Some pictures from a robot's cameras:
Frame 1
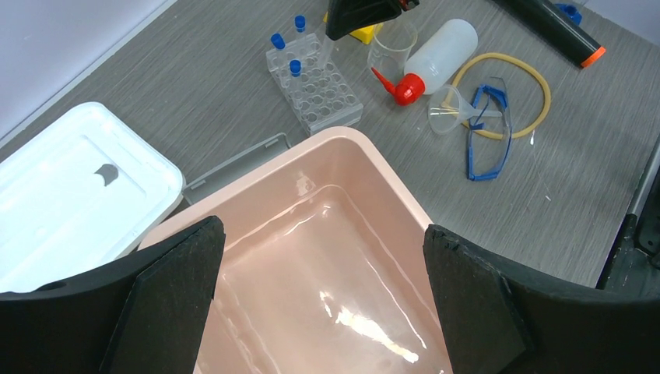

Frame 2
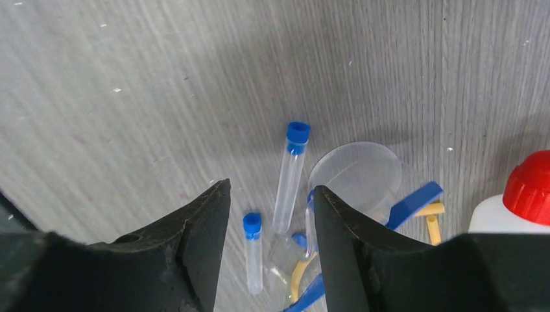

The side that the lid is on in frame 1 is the left.
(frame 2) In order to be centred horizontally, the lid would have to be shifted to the left.
